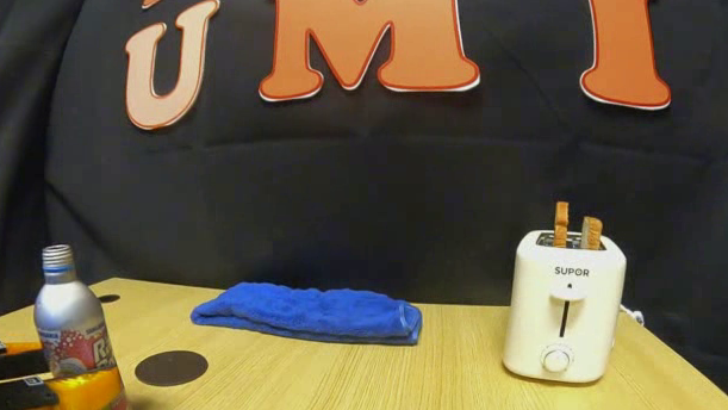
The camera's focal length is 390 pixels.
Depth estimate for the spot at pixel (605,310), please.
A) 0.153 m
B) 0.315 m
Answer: B) 0.315 m
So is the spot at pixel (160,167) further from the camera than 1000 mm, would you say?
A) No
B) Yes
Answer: A) No
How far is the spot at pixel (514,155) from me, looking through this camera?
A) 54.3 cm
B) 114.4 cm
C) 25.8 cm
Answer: A) 54.3 cm
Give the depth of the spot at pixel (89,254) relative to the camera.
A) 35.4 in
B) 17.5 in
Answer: A) 35.4 in
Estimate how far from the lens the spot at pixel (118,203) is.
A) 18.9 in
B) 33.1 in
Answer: B) 33.1 in
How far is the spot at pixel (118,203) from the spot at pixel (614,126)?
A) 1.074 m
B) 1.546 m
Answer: A) 1.074 m
